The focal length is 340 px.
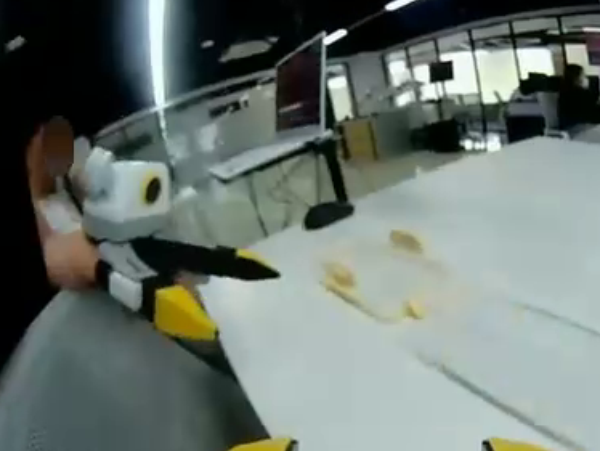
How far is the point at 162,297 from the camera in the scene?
218 millimetres

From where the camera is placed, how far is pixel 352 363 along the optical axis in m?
0.275

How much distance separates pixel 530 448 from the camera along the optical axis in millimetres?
67

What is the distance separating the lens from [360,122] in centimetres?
500.8

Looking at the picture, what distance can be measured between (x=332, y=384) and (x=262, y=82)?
5.956 m

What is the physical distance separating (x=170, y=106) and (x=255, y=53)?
1.640 meters

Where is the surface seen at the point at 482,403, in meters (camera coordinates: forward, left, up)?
(0.186, -0.122, -0.123)

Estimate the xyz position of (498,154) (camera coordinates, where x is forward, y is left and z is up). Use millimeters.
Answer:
(848, -553, 226)

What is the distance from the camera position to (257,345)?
348 millimetres

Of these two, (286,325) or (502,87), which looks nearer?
(286,325)

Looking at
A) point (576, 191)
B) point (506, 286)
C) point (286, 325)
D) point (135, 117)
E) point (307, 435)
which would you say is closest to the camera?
point (307, 435)

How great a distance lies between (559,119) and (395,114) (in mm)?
3072

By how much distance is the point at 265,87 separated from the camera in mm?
5586

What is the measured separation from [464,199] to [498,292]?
315 mm

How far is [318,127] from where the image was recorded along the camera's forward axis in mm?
759

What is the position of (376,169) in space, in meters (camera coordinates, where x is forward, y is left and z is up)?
(4.590, -1.024, 0.792)

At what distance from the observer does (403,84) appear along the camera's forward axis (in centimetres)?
511.3

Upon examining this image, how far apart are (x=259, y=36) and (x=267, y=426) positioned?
5684 mm

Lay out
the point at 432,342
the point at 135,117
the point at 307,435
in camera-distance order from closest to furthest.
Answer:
the point at 307,435 → the point at 432,342 → the point at 135,117

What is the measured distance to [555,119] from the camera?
2.020 metres

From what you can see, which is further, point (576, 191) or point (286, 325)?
point (576, 191)

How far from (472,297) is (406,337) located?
0.085 meters

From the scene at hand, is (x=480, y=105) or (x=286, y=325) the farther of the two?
(x=480, y=105)
